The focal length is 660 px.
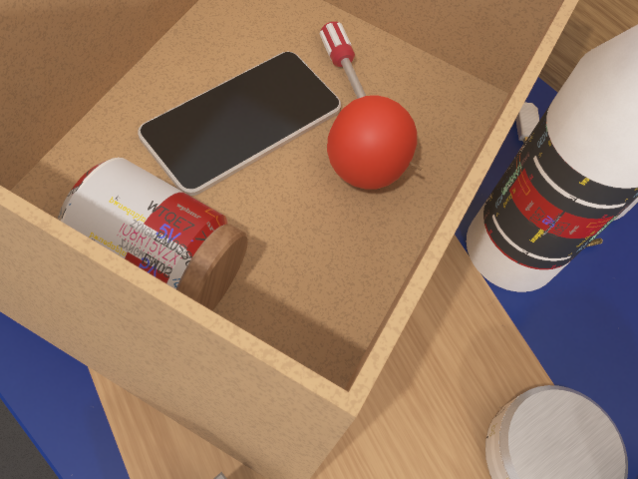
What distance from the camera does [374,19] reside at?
61.6cm

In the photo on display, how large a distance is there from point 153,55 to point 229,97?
0.08 m

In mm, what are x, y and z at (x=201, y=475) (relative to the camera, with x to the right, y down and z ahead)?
(-74, 150, 422)

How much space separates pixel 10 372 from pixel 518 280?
0.36 metres

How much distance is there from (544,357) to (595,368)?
0.04 metres

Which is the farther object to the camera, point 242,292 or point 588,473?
point 242,292

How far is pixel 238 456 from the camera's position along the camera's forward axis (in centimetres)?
41.5

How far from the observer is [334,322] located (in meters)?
0.48

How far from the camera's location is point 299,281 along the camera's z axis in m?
0.49

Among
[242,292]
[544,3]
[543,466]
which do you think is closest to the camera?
[543,466]

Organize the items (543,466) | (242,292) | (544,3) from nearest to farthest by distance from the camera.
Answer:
1. (543,466)
2. (242,292)
3. (544,3)

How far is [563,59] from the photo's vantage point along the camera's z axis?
0.79 metres

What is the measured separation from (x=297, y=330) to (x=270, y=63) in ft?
0.79

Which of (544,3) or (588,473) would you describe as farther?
(544,3)

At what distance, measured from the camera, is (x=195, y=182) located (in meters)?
0.51

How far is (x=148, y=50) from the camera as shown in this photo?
0.57m

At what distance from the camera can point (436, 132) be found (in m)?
0.57

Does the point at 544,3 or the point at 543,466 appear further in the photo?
the point at 544,3

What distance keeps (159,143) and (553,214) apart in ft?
0.98

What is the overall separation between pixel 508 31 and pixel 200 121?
26.5 centimetres

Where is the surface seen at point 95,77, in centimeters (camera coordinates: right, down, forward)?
(-17.6, -12.7, 52.1)

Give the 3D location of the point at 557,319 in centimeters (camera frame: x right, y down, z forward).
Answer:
(18.2, 6.1, 50.7)

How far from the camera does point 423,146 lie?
1.848 ft
